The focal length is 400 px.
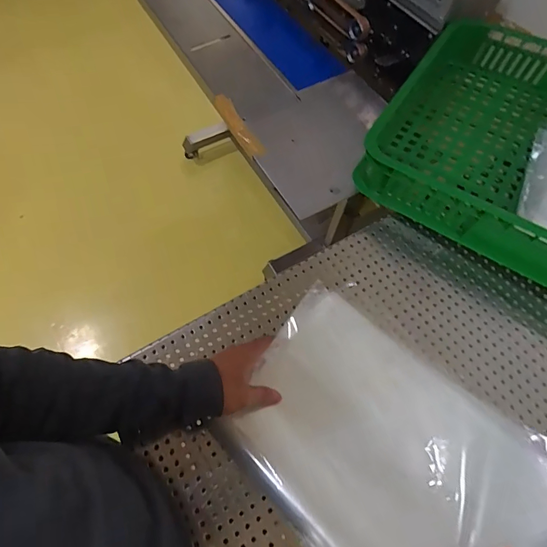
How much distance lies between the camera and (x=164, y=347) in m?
0.54

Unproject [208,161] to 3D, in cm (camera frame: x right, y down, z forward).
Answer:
(-30.3, -51.3, 177.0)

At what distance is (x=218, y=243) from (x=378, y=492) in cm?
165.9

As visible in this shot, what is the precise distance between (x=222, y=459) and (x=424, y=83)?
0.74m

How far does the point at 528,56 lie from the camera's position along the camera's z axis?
74.4 centimetres

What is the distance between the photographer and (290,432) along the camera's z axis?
1.727 ft

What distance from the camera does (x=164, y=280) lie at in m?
2.51

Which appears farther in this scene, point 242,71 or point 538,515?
point 242,71

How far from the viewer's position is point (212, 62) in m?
0.97

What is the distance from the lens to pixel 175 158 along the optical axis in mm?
1800

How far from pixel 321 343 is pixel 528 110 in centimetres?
59.8

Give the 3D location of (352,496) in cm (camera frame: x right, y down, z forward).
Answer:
(8.6, 25.3, 51.0)

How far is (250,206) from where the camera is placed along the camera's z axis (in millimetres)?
1937

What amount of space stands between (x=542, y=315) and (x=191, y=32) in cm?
99.9

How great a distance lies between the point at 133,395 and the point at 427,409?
33.8 centimetres

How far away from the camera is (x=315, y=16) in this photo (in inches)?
37.41

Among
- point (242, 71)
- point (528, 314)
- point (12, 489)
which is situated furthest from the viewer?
point (242, 71)

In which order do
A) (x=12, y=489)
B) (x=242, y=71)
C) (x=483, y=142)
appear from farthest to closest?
1. (x=242, y=71)
2. (x=483, y=142)
3. (x=12, y=489)

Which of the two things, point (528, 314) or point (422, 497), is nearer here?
point (422, 497)

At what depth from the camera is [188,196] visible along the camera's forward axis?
77.73 inches

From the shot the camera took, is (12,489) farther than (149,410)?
No

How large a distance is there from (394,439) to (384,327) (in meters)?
0.14

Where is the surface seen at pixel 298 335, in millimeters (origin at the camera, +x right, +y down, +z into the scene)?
(30, 78, 546)
